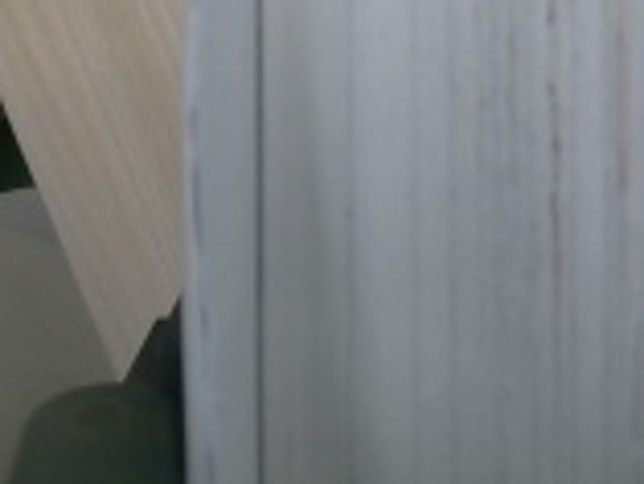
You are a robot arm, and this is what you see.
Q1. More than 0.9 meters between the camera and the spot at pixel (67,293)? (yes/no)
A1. No.

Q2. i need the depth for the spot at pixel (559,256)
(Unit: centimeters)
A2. Somewhere near 6.0 centimeters.

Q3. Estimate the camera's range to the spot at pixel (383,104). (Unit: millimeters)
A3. About 62 millimeters.

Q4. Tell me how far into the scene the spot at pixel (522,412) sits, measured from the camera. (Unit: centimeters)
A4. Maybe 6.2 centimeters.

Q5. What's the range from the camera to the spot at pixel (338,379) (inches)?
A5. I'd estimate 2.5 inches.

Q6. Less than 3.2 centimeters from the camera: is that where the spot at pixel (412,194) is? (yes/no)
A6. No.

